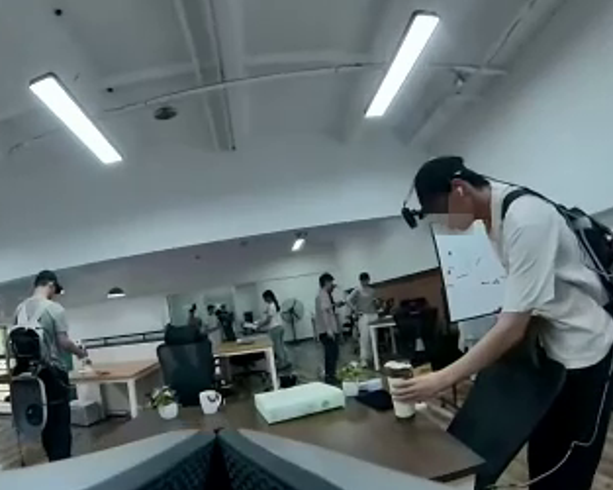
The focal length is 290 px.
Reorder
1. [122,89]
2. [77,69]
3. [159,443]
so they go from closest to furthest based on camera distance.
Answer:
[159,443] < [77,69] < [122,89]

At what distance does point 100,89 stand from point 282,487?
3591 millimetres

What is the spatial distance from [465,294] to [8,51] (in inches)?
180.34

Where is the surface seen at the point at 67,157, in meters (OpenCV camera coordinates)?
(-3.133, -1.322, 3.153)

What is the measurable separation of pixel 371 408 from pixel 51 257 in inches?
169.77

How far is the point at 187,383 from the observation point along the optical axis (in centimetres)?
224.1

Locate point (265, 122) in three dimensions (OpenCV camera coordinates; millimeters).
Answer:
(-469, -1564, 3696)

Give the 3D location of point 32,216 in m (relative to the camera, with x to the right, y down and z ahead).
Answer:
(-3.884, -0.560, 3.138)

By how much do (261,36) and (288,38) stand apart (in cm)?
25.9

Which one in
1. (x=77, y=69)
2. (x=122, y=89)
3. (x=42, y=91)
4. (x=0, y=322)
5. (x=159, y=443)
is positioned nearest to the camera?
(x=159, y=443)

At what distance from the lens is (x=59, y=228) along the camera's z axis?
3.214 meters

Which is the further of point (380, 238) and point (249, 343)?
point (380, 238)

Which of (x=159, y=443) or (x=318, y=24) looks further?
(x=318, y=24)

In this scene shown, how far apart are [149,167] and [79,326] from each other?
3096 millimetres

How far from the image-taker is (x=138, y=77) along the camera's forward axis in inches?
98.99

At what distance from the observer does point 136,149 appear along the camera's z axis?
350.9 cm

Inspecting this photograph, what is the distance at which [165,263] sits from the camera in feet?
15.377

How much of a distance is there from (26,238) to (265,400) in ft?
14.412

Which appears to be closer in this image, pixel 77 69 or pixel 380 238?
pixel 77 69

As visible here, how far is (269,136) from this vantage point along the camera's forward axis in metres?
4.009

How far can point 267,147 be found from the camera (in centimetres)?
396.4

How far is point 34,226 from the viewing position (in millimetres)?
3128

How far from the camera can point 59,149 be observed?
296.1 cm
